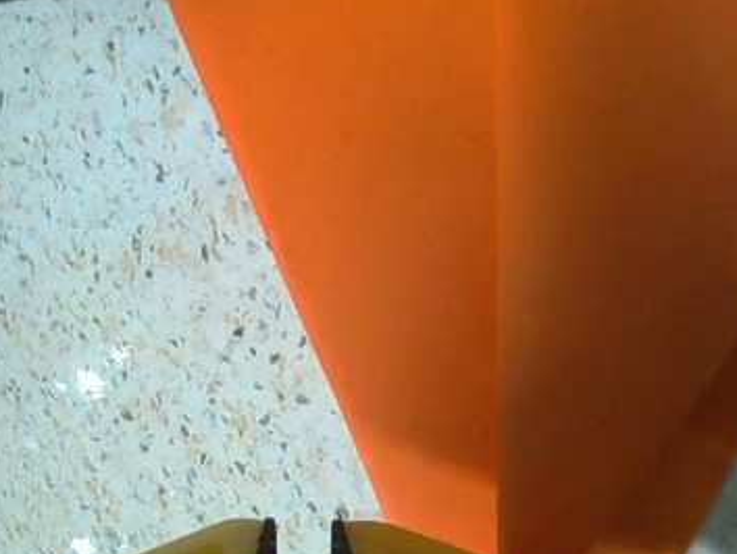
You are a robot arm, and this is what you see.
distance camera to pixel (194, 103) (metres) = 0.136
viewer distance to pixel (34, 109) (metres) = 0.170
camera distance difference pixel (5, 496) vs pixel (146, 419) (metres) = 0.063
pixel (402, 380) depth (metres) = 0.122
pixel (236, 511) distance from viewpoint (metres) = 0.159
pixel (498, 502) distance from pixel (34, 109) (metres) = 0.125
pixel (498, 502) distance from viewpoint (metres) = 0.115
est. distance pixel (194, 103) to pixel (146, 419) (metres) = 0.072
